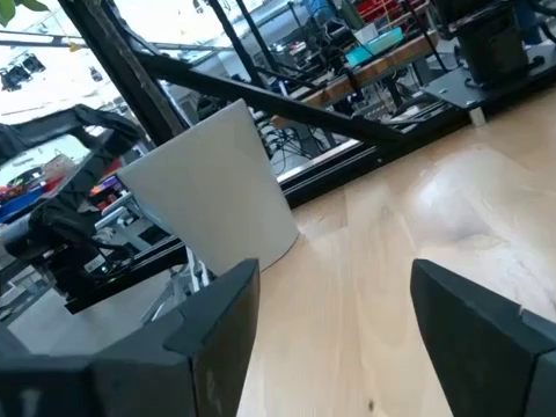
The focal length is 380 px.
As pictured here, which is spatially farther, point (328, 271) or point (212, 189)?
point (212, 189)

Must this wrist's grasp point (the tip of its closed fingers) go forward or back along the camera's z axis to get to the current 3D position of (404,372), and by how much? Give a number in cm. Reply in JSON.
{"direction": "forward", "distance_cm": 5.8}

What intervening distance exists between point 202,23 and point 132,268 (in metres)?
4.338

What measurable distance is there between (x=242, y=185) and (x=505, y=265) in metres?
0.206

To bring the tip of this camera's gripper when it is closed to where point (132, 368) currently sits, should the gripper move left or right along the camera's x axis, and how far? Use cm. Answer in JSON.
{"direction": "left", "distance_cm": 3.4}

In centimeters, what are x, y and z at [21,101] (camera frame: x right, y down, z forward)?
(-257.6, -108.1, 393.9)

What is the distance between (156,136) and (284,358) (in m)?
0.257

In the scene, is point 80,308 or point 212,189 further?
point 80,308

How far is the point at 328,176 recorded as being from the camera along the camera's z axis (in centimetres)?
43.8

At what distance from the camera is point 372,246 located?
0.281 meters

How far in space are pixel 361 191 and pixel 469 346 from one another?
0.325 metres

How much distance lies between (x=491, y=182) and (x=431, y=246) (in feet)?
0.257

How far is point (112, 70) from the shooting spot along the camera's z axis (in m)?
0.356

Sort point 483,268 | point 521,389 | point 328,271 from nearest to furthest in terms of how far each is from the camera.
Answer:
point 521,389 < point 483,268 < point 328,271

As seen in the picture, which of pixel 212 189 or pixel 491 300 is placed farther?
pixel 212 189

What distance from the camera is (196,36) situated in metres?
4.279

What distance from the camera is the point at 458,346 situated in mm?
78

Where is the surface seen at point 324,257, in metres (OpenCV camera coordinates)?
(0.039, 0.040, 0.305)

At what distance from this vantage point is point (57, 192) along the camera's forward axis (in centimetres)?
51.9

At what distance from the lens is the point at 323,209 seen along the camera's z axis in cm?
40.5

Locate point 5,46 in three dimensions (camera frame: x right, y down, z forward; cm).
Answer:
(-266.2, -158.5, 384.2)

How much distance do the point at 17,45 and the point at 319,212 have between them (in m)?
4.665

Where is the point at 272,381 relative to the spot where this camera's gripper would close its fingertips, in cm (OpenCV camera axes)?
(-2.1, 7.9, 10.2)

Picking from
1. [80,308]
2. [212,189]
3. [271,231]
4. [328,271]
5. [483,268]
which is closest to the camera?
[483,268]

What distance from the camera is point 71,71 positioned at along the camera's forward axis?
4154 millimetres

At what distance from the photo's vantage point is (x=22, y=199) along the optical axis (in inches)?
129.42

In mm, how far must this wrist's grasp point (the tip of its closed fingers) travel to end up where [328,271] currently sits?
179
